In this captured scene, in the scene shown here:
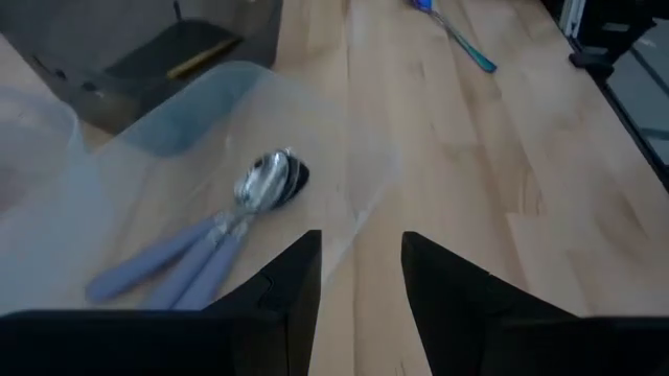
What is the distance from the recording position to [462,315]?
6.8 cm

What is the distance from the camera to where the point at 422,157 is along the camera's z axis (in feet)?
1.053

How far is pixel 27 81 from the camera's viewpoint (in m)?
0.295

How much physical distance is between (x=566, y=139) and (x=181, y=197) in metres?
0.395

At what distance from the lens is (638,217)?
12.67 inches

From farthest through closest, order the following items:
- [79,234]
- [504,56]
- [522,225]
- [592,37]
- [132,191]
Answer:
[592,37] > [504,56] > [522,225] > [132,191] > [79,234]

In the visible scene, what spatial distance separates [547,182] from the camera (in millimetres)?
329

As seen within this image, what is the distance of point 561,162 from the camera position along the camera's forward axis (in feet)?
1.148

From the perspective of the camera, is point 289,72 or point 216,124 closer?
point 216,124

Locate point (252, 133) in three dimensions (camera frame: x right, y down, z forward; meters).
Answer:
(-0.076, -0.052, 0.303)

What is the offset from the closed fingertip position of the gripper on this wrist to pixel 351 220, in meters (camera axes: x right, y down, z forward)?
(0.002, 0.004, 0.159)

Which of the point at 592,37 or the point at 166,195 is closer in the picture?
the point at 166,195

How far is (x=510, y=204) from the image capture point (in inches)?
12.04

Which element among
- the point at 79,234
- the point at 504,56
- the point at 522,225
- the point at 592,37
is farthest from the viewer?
the point at 592,37

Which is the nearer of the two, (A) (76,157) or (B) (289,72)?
(A) (76,157)

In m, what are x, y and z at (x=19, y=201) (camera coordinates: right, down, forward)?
(-0.221, 0.007, 0.233)

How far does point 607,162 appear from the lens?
0.362 meters

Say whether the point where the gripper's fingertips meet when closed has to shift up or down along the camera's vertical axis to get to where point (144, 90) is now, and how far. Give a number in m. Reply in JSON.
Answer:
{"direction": "up", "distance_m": 0.085}

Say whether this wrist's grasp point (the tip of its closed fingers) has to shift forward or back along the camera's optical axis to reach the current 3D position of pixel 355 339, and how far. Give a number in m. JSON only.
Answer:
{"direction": "forward", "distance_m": 0.109}

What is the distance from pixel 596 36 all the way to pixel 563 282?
53.1 cm

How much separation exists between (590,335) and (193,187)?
0.265 meters

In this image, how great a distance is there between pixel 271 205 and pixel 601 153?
0.364 m

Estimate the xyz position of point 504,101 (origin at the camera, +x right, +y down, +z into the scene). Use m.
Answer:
(0.195, -0.105, 0.393)

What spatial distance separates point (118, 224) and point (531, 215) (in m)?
0.335

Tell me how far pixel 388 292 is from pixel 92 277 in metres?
0.195

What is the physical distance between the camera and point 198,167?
273 millimetres

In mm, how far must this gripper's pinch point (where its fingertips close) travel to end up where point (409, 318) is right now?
146
